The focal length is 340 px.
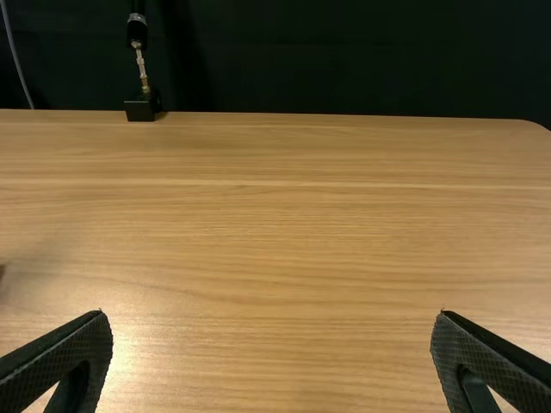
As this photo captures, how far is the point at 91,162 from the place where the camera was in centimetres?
45.5

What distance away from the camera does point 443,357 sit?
8.8 cm

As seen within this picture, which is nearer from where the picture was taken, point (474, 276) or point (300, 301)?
point (300, 301)

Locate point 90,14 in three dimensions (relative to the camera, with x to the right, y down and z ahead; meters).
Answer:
(-0.349, -0.378, 0.643)

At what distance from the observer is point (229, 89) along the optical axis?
2.319 feet

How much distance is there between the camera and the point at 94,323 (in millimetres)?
87

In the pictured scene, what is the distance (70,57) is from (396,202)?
71.5cm

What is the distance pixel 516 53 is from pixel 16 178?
0.85m

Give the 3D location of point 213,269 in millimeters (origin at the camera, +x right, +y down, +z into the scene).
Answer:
(-51, 56, 302)

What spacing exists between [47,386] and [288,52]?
27.00 inches

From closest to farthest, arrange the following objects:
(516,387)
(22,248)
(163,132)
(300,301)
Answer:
(516,387), (300,301), (22,248), (163,132)

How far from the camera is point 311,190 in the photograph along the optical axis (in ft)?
1.34

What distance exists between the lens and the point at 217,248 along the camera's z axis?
32.4 centimetres

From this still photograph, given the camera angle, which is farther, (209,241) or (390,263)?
(209,241)

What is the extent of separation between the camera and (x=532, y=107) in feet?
2.22

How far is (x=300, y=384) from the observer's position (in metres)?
0.22

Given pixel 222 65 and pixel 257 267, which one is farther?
pixel 222 65

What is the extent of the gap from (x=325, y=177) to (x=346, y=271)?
160mm

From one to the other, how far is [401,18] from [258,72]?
284mm

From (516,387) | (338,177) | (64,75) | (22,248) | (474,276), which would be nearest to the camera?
(516,387)

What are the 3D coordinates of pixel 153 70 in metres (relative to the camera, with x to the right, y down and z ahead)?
(-0.244, -0.288, 0.698)

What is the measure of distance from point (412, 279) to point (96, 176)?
1.263 feet

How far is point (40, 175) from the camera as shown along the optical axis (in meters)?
0.43
